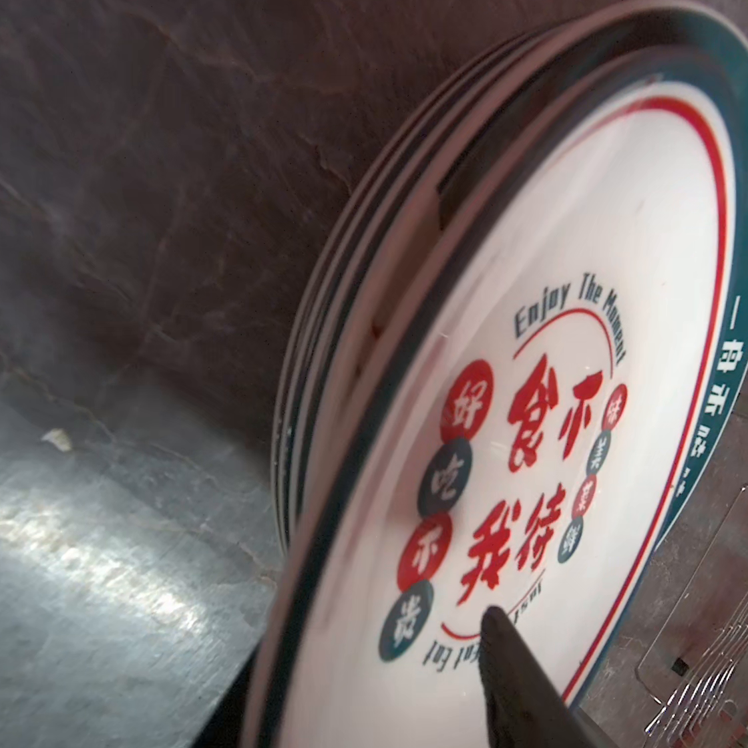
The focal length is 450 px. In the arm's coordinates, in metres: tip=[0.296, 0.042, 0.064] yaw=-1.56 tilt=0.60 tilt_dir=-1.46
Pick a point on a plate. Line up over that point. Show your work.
Plate: at (530, 425)
Where the gripper would land: (382, 620)
Error right in the image ≈ 0.054 m
Error up in the image ≈ 0.023 m
Image right, in the arm's axes = (cos(yaw), sin(yaw)) = (cos(-1.56), sin(-1.56)) = (0.011, -1.000)
Image up, in the arm's axes = (-sin(yaw), cos(yaw)) = (1.000, 0.011)
Move = error right · image right + error up · image up = 0.054 · (0.011, -1.000) + 0.023 · (1.000, 0.011) = (0.024, -0.054) m
Goal = tip + move = (0.296, 0.042) + (0.024, -0.054) = (0.320, -0.012) m
Length of the move = √(0.024² + (-0.054)²) = 0.059 m
Lined up before moving (within 0.02 m)? 0.059 ≥ 0.02, so no
